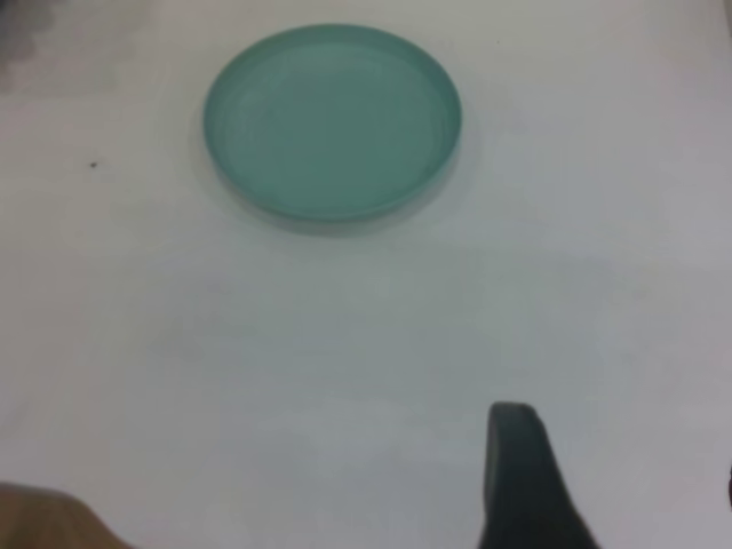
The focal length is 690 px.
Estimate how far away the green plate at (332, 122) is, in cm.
53.6
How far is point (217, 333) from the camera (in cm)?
47.0
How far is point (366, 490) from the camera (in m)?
0.421
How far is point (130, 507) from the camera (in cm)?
41.4
